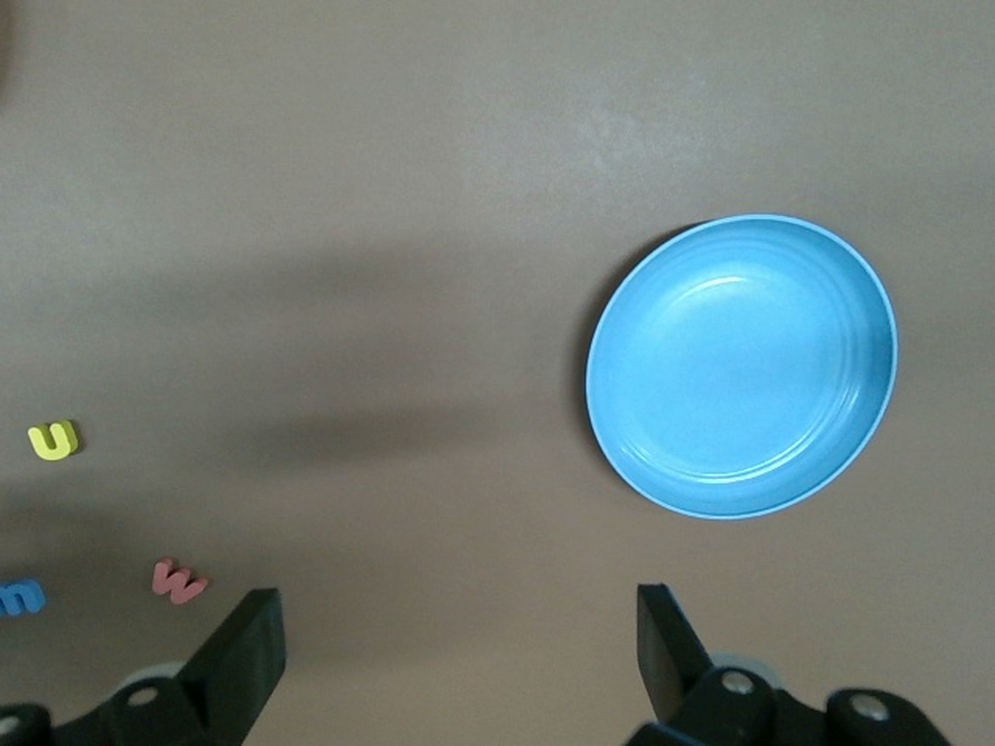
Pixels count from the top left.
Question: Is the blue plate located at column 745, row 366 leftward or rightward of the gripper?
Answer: right

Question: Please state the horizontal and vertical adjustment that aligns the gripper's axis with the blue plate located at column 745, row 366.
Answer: 17.3 cm right, then 3.9 cm up

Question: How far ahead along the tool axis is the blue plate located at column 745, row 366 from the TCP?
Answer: 23.3 cm

